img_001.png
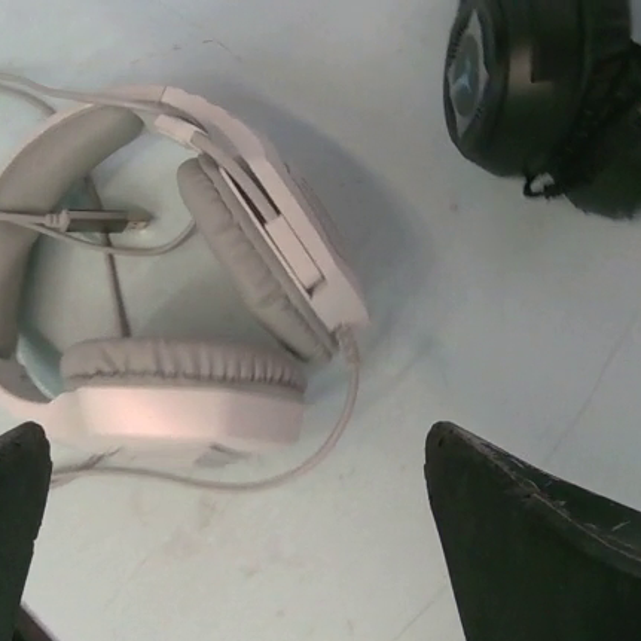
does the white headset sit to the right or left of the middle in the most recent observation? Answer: Left
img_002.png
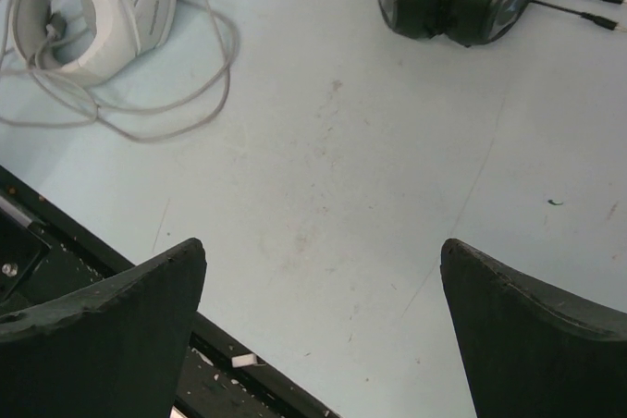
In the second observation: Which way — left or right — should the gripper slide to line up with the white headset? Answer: Left
